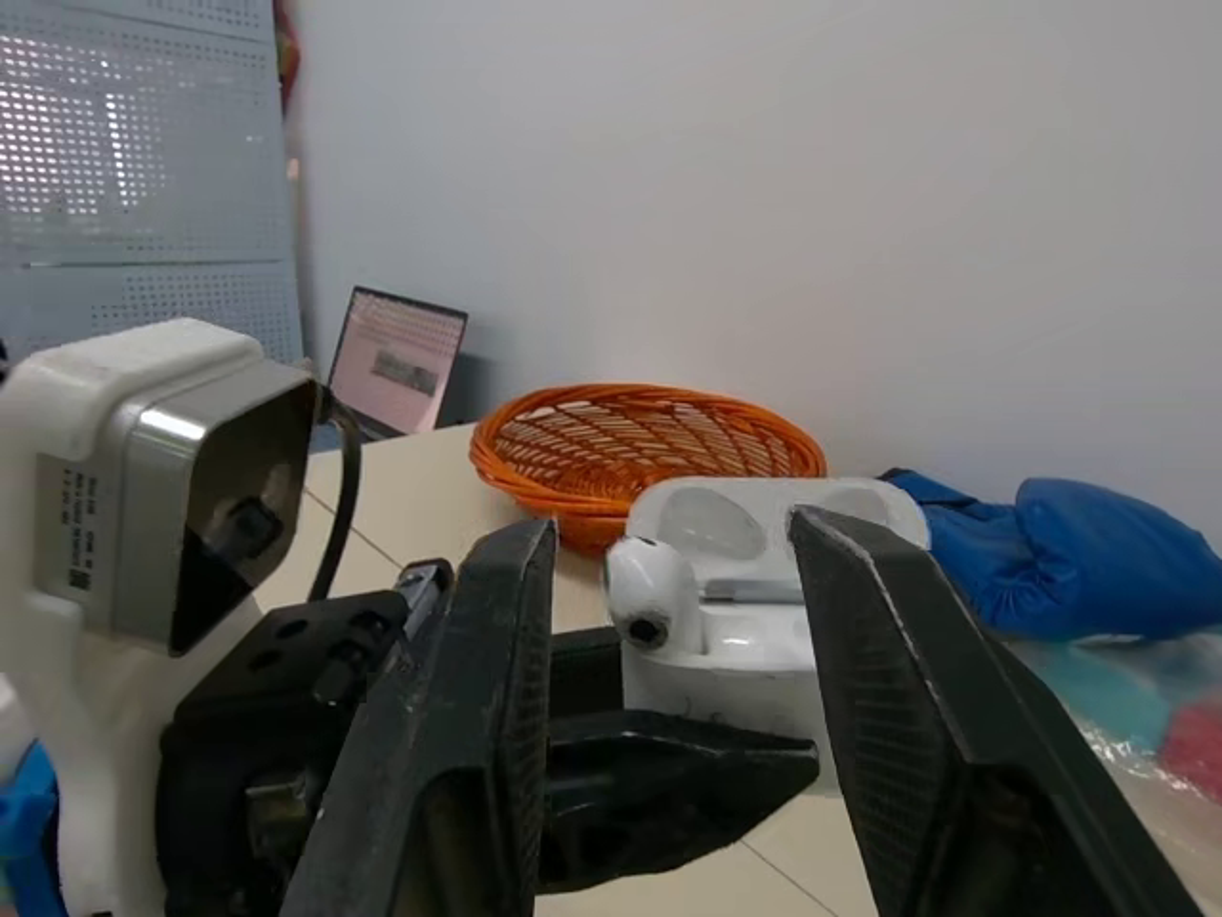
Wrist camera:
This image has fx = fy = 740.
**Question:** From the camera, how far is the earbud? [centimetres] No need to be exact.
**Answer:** 12

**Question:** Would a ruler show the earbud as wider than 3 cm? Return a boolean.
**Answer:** False

